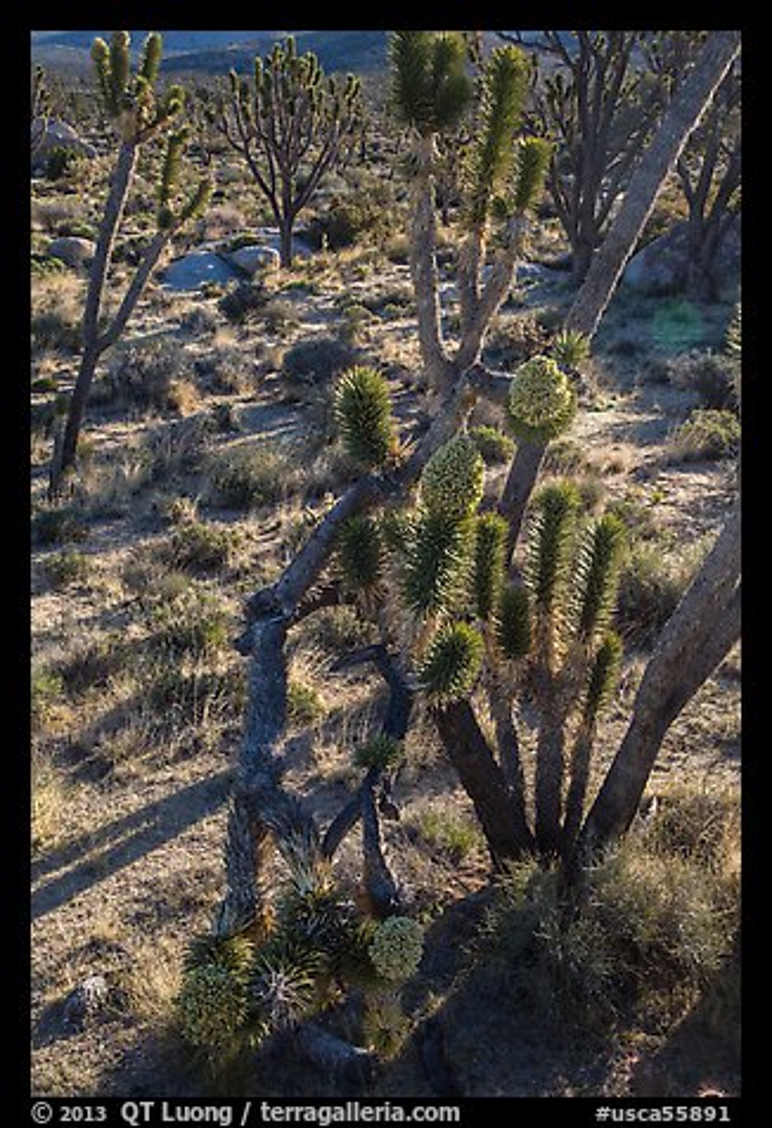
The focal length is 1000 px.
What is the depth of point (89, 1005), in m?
4.641
